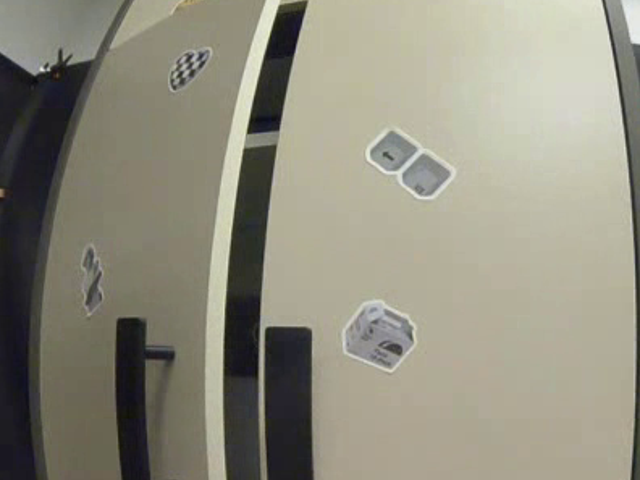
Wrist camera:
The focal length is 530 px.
depth of point (315,151) 34.1 centimetres.
Hey, which is nearer the camera, point (589,183) or point (324,101)? Point (589,183).
Point (294,264) is how far from the camera? 32.3 centimetres.
How far into the scene is point (595,83), counting from the camera? 30.8 centimetres.
From the camera, how far is point (467,80)? 32.7 centimetres.
What is the depth value of point (553,191)? 29.3 centimetres.
Estimate the real-world distance between point (315,151) and point (589,183). 17.8 centimetres.
